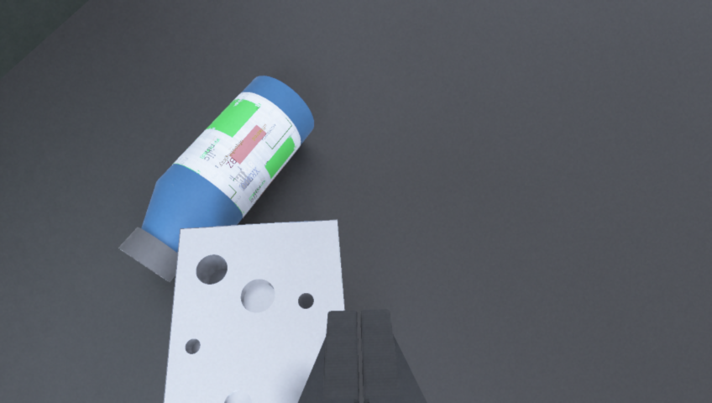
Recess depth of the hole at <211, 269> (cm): 2 centimetres
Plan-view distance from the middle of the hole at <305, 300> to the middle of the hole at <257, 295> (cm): 2 centimetres
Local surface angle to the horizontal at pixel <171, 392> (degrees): 0 deg
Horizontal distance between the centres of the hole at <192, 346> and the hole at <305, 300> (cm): 4 centimetres
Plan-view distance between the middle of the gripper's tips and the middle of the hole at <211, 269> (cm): 6 centimetres
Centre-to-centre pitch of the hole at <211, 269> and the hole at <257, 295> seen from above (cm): 2 centimetres
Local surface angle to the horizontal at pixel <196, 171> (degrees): 1 deg
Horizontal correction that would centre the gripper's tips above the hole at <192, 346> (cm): 6 centimetres
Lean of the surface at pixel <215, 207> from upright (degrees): 43 deg
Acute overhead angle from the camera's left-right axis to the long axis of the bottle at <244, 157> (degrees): 59 deg
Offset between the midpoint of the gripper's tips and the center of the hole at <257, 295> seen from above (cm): 4 centimetres
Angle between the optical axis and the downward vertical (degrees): 26 deg
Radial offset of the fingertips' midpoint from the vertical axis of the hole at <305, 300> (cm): 2 centimetres
